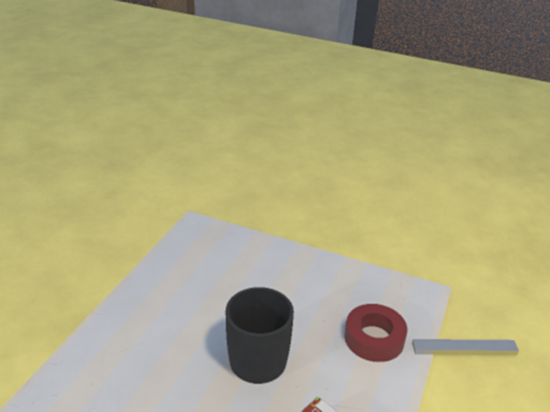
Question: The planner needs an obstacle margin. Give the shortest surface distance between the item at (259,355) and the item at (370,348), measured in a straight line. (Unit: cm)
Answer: 5.9cm

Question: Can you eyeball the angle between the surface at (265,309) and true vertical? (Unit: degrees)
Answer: 1°

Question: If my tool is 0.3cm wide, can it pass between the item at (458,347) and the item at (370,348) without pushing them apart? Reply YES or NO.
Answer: YES

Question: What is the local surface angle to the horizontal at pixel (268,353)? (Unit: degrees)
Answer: 88°

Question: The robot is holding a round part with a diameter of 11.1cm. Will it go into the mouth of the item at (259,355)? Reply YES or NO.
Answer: NO

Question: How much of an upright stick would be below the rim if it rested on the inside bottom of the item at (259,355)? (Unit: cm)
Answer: 6.2cm

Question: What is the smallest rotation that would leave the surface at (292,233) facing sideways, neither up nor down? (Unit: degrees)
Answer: 89°

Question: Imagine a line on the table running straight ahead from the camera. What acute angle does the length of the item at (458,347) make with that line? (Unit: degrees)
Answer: 87°

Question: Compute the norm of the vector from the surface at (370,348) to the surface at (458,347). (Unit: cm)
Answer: 8.9cm

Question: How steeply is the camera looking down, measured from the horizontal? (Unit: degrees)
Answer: 35°

